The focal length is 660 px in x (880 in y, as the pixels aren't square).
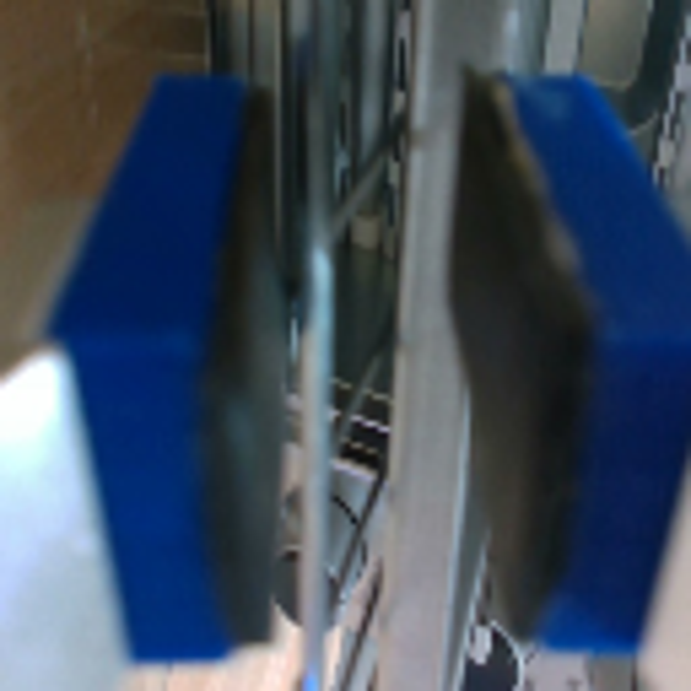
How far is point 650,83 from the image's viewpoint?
393mm

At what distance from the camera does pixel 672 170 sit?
28.8 cm

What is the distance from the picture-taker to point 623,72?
15.61 inches
